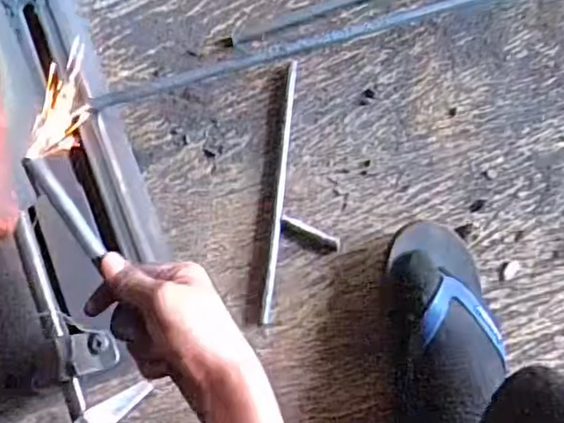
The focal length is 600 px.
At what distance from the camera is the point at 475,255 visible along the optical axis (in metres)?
0.607

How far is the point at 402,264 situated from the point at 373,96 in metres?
0.192

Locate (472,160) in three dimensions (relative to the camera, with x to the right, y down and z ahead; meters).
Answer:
(0.198, -0.053, 0.628)

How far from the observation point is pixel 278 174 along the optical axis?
2.043 ft

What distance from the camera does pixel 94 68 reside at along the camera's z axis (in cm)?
65.5

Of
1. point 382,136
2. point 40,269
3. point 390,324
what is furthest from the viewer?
point 382,136

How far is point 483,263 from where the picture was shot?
1.989ft

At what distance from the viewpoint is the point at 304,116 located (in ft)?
2.097

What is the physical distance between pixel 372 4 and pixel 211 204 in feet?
0.932

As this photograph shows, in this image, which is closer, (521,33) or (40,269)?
(40,269)

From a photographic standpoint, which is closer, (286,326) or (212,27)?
(286,326)

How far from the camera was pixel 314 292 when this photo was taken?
1.992ft

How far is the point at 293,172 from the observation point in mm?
627

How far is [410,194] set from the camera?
0.624m

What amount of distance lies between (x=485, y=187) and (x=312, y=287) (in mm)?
207

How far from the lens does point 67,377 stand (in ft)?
1.543

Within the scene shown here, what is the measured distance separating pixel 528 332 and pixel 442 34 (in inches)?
12.74

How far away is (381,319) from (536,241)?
0.584 ft

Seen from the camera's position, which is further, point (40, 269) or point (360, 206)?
point (360, 206)

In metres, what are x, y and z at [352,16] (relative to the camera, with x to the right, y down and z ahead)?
(0.078, -0.214, 0.661)

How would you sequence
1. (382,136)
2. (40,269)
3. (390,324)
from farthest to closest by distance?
1. (382,136)
2. (390,324)
3. (40,269)

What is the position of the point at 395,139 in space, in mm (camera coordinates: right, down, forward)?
(120, -76, 636)

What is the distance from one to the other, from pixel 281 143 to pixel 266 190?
0.169 feet
